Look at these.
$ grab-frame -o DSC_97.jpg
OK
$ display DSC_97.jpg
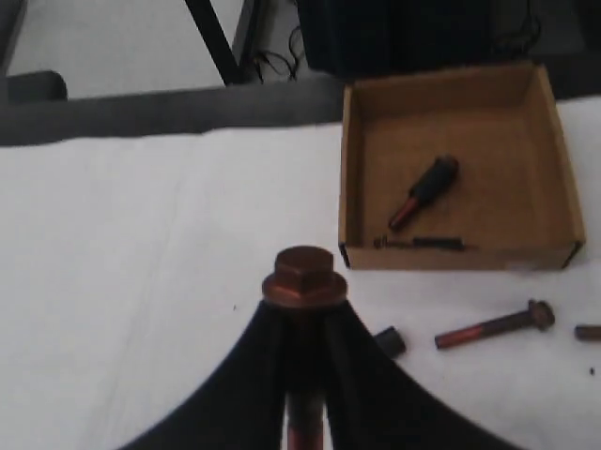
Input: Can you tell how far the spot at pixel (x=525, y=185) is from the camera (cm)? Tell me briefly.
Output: Maybe 32.1 cm.
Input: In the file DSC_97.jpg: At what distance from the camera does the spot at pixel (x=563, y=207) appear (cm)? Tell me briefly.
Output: Maybe 28.6 cm.
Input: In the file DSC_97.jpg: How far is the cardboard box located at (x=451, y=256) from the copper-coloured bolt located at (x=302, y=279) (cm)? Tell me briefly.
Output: ~21.5 cm
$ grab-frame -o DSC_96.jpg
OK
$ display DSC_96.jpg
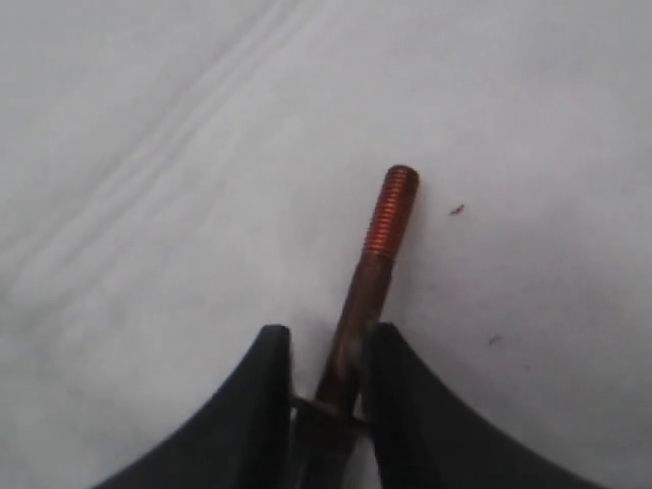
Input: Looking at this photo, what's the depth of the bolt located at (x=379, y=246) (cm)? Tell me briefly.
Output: About 13.9 cm.
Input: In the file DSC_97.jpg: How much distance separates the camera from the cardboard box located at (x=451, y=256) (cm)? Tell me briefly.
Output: Around 29.2 cm.
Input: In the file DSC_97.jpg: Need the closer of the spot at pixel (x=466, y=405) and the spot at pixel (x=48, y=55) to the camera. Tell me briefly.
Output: The spot at pixel (x=466, y=405), it seems.
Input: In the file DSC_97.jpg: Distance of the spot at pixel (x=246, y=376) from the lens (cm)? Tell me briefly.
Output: Looks like 8.0 cm.
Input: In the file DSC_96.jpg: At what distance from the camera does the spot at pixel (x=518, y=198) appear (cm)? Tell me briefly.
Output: Approximately 15.6 cm.
